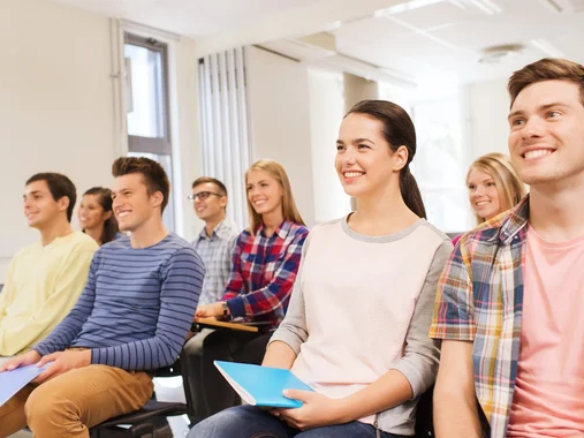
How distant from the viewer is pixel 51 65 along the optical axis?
4873 mm

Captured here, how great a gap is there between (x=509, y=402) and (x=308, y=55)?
5.98m

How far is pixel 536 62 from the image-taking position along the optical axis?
1261 mm

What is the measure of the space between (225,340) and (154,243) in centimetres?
65

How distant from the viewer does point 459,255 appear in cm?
132

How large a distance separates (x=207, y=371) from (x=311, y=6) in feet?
12.5

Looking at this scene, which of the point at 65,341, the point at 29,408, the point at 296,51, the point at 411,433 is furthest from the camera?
the point at 296,51

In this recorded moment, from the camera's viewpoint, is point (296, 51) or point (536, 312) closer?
point (536, 312)

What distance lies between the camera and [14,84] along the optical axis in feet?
15.2

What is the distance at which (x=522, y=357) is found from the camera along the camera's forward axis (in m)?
1.22

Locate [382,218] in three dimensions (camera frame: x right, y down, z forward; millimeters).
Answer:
(240, -2, 1612)

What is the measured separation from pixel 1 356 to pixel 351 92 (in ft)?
20.8

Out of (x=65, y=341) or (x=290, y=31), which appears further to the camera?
(x=290, y=31)

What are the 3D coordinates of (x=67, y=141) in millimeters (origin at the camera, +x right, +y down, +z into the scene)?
(-1827, -633, 4967)

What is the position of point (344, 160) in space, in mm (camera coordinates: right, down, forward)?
(140, -154, 1619)

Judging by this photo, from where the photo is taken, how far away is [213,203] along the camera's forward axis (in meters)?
3.80

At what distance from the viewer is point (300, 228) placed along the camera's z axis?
3000 millimetres

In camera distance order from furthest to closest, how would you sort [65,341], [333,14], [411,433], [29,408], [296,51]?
[296,51]
[333,14]
[65,341]
[29,408]
[411,433]

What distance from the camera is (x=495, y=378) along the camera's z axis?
119cm

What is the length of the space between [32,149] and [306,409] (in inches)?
160

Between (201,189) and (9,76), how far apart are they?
195 cm

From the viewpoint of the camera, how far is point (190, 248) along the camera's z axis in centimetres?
225

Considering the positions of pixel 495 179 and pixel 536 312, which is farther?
pixel 495 179
